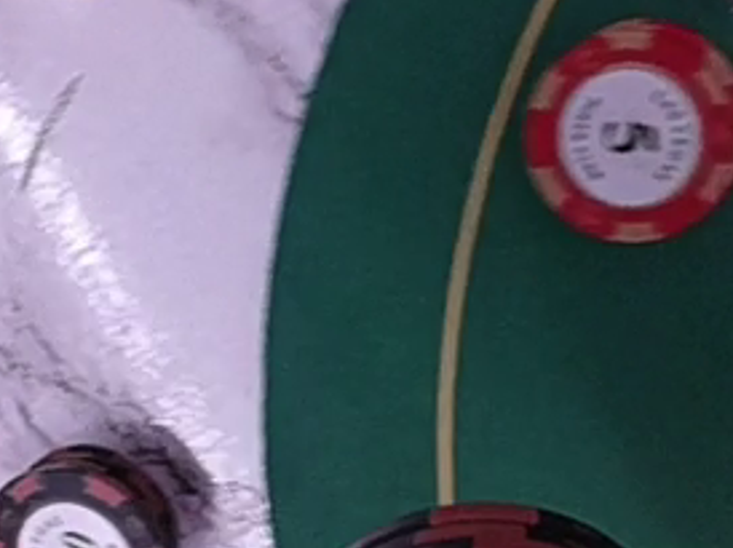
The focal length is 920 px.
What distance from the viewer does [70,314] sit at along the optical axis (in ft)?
0.64

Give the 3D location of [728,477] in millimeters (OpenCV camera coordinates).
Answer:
(74, 43, 179)

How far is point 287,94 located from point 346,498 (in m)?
0.08

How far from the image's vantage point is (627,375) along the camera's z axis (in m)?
0.18

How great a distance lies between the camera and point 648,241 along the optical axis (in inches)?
6.91

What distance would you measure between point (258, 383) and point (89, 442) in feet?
0.14

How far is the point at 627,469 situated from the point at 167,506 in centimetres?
9.8

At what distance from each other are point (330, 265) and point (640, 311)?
0.205 ft

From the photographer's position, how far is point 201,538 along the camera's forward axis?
196 millimetres

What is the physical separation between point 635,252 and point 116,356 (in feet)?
0.36

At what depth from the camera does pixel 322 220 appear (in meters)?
0.18

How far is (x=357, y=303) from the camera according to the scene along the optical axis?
18.4 centimetres

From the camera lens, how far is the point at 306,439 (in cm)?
18.8

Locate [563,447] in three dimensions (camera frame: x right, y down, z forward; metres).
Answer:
(0.039, 0.036, 0.182)

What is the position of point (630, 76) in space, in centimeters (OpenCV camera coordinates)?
(4.9, -3.6, 16.3)

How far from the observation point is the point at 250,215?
0.19 metres

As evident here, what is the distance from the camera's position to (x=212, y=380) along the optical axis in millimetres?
191

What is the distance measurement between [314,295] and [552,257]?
48 mm
